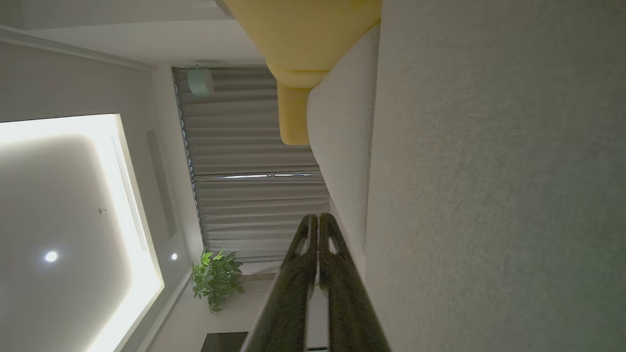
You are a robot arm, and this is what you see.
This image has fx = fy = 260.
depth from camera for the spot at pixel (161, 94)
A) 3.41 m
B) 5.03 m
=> A) 3.41 m
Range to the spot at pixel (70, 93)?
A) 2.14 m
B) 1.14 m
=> A) 2.14 m
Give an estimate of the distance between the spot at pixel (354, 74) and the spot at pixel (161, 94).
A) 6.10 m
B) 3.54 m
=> B) 3.54 m
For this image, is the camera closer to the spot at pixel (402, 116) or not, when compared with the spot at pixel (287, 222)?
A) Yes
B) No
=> A) Yes
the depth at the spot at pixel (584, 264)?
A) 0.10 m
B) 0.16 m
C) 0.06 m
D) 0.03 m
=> A) 0.10 m
